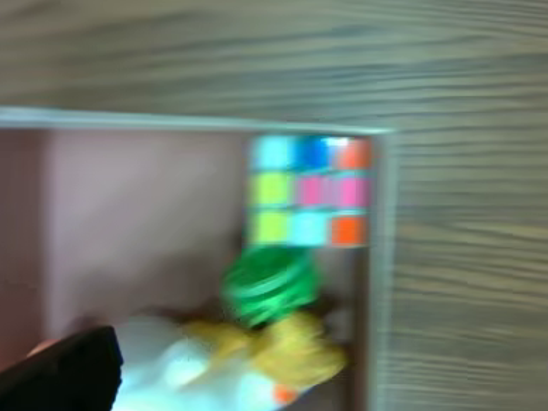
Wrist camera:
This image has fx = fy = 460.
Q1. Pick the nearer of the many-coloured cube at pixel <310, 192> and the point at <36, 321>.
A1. the many-coloured cube at pixel <310, 192>

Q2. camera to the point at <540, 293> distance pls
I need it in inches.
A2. 11.2 in

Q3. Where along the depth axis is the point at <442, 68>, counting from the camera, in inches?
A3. 10.8 in

